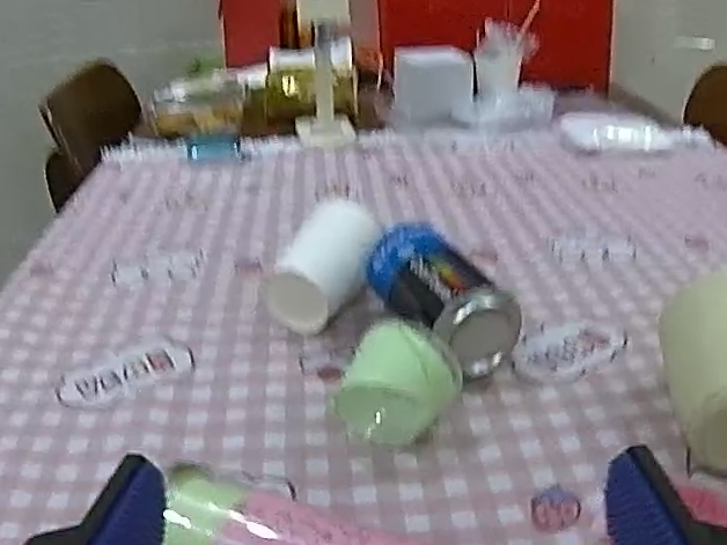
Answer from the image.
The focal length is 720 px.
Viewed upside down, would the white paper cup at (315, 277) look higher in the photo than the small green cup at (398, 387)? No.
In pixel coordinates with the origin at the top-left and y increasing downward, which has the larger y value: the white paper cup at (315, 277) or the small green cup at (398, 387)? The small green cup.
